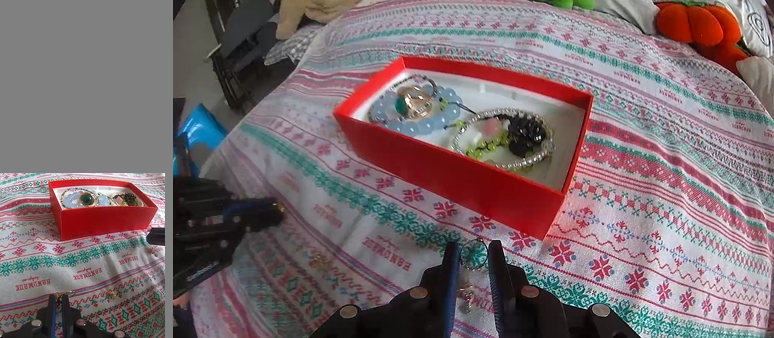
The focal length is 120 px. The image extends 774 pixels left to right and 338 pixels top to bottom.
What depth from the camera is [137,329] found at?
119 mm

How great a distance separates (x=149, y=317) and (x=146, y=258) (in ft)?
0.31

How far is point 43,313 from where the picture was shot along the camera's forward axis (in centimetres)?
8.6

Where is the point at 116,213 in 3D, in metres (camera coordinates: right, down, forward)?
(0.051, -0.060, 0.168)

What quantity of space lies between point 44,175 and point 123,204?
240 mm

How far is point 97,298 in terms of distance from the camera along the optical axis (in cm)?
13.8

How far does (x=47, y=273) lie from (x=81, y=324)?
8.0 centimetres

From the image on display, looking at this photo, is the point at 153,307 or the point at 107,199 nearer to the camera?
the point at 153,307

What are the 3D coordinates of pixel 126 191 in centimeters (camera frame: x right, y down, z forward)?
(9.7, -13.3, 22.4)

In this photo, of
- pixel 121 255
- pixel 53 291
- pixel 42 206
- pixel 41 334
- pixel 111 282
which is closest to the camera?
pixel 41 334

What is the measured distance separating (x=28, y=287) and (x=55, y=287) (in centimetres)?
3.1

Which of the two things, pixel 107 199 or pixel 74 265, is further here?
pixel 107 199

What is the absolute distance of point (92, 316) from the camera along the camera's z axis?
0.12 metres

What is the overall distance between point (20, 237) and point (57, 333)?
0.437 ft

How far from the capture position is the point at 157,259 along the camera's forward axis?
18.8 centimetres

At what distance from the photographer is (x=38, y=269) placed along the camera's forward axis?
13.6 cm

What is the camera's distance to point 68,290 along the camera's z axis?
0.449 feet

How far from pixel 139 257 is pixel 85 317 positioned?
0.412 ft

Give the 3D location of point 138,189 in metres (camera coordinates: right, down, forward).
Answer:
(0.122, -0.135, 0.212)

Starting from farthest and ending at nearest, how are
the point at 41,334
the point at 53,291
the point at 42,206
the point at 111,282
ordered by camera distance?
the point at 42,206, the point at 111,282, the point at 53,291, the point at 41,334

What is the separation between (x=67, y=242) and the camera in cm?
18.2

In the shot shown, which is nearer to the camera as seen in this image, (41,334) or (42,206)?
(41,334)

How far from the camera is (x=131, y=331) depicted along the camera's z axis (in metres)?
0.12
